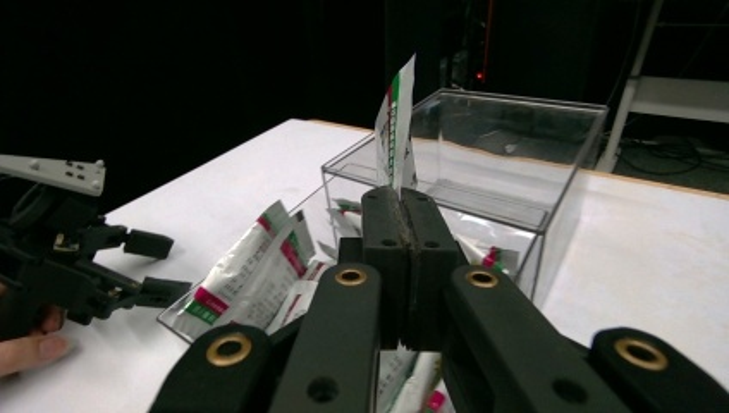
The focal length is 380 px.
Input: Of the spot at [444, 193] and the spot at [427, 62], which sits deeper in the scene? Format: JSON
Output: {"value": "spot at [427, 62]"}
Input: What depth would a depth sensor at the camera report for the spot at [465, 355] in millimetres? Format: JSON
Output: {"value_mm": 71}
Input: What distance is the spot at [449, 257] from the camera at in millimetres? Format: JSON
Output: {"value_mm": 80}
